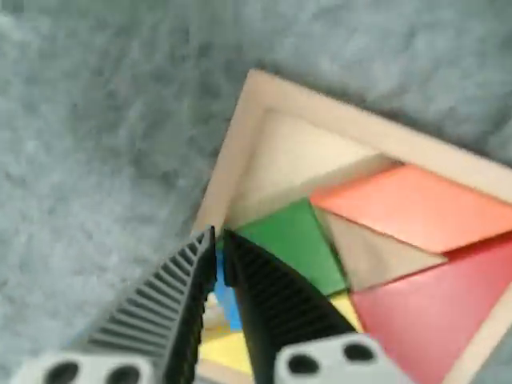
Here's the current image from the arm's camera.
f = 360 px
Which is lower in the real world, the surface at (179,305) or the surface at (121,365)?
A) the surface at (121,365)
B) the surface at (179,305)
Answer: B
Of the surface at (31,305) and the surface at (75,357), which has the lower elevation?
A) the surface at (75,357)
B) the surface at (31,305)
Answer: B
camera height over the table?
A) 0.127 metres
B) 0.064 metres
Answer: A
